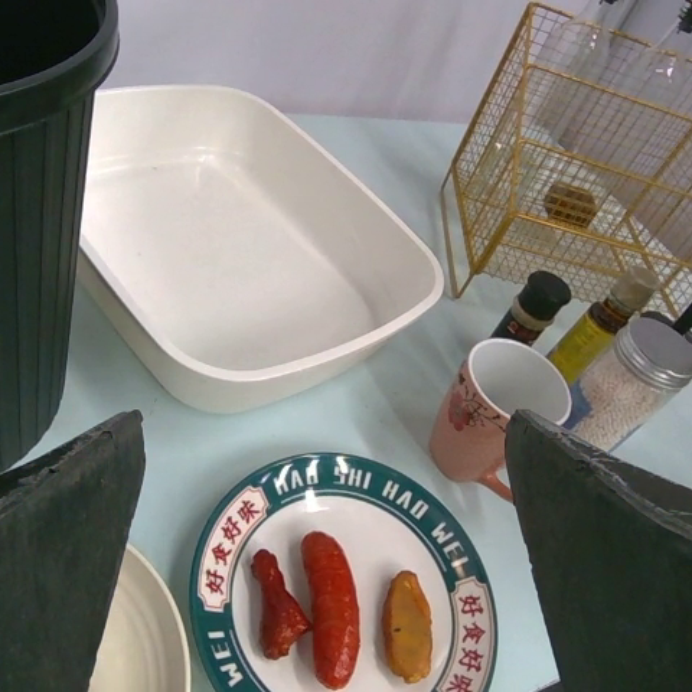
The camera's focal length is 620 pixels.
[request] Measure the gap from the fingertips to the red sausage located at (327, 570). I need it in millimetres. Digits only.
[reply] 266
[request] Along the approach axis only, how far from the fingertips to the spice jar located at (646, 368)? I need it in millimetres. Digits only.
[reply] 187
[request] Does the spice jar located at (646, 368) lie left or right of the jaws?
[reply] right
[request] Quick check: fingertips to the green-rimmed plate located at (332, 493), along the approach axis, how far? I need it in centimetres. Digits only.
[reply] 12.5
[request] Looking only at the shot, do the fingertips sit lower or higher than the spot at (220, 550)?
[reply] higher
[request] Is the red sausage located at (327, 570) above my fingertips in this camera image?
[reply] no
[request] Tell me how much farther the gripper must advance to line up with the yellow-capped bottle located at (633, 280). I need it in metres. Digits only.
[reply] 0.279
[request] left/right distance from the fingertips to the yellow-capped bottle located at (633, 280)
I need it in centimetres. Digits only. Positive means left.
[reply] -24.6
